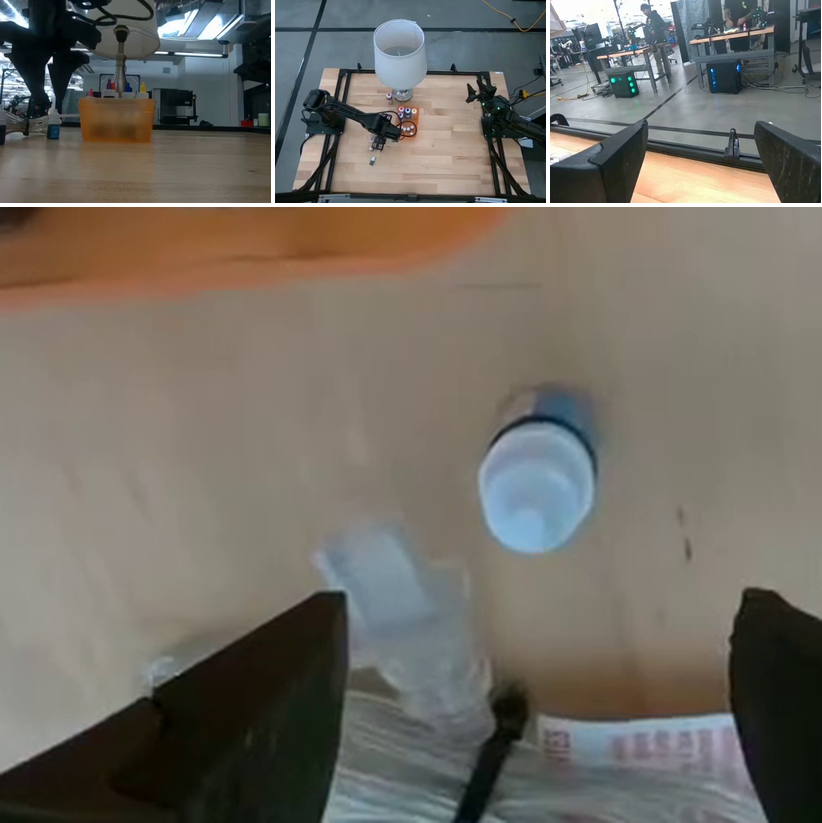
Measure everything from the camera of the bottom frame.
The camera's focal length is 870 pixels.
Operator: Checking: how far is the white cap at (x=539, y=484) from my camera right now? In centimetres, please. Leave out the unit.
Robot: 12.2
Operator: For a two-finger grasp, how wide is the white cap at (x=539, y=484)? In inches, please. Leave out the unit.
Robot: 0.6
